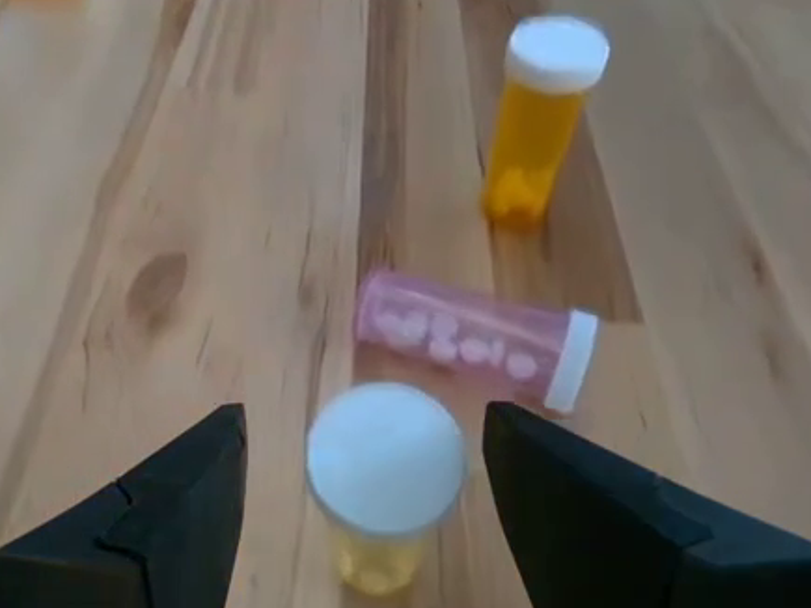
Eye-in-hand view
Prompt: So how far is the pink bottle at pixel (515,344) from the yellow-orange bottle at pixel (556,60) in cm? Reply in plain English.
Response: approx 7.6 centimetres

Prompt: What's the white cap at pixel (386,459)'s width in cm? Reply in plain English.
Response: My estimate is 2.6 centimetres.

Prompt: Which is further into the scene, the white cap at pixel (386,459) or the yellow-orange bottle at pixel (556,60)? Reply in plain English.
Response: Looks like the yellow-orange bottle.

